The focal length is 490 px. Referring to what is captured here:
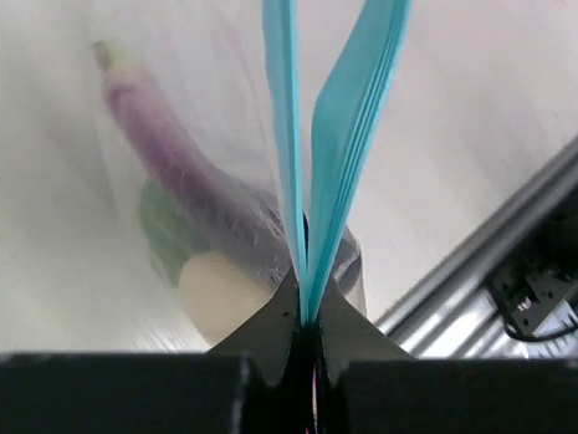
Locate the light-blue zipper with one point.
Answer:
(281, 73)

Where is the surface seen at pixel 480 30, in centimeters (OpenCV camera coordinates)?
(18.4, -18.0, 45.5)

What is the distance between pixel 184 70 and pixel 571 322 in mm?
420

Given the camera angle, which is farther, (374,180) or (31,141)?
(374,180)

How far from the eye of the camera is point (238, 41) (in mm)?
369

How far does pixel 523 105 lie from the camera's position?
0.47 meters

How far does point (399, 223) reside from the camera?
403mm

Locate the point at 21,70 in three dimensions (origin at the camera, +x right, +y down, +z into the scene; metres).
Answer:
(-0.169, -0.093, 0.314)

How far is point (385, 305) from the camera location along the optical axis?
1.284ft

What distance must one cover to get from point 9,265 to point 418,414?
0.32 meters

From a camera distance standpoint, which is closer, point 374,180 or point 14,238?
point 14,238

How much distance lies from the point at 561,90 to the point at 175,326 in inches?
17.48

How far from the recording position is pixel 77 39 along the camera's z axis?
327mm

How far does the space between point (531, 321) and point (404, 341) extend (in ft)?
0.43

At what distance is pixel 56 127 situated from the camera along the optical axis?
318 mm

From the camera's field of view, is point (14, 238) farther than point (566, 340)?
No

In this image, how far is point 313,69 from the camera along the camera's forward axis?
38.7 cm

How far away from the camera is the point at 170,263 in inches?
13.21
